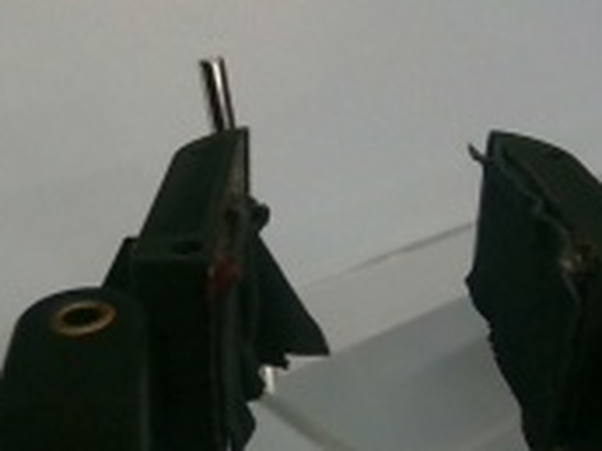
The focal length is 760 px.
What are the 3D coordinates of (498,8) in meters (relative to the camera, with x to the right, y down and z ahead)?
(0.089, -0.098, 0.337)

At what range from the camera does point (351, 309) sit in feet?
0.683

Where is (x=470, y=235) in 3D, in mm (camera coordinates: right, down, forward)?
(53, 3, 238)

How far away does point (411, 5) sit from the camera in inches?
12.59

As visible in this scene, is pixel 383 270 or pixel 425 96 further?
pixel 425 96

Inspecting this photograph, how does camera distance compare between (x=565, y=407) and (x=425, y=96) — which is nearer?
(x=565, y=407)

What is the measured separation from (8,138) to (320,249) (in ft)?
0.313

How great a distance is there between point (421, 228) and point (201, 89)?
0.283 ft

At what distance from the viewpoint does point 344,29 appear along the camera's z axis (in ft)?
0.970

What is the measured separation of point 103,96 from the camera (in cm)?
23.8

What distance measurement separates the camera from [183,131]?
0.237 meters

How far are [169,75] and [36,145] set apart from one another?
0.179 feet

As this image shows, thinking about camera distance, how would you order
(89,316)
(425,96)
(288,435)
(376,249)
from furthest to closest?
(425,96) > (376,249) > (288,435) > (89,316)

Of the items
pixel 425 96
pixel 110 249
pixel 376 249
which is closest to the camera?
pixel 110 249

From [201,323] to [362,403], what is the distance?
0.123 meters

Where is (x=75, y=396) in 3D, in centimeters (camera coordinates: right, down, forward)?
(-1.8, 1.4, 6.2)

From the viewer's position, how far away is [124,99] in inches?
9.44

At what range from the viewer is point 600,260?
0.242ft

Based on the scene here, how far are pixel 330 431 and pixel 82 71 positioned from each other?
5.48 inches

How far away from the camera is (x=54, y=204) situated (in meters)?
0.206

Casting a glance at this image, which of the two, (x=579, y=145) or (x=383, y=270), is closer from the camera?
(x=383, y=270)

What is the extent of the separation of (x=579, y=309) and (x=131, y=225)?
15.2 centimetres

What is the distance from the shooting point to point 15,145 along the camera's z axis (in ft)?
0.711
